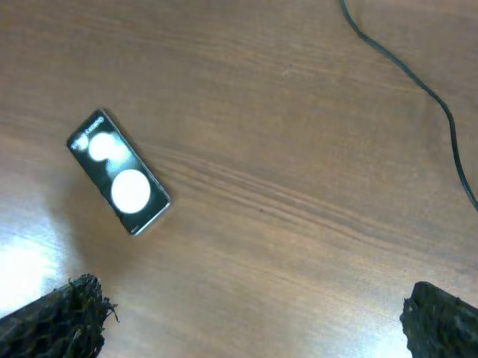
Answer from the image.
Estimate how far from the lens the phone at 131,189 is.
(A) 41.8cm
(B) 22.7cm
(A)
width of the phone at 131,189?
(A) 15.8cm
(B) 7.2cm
(B)
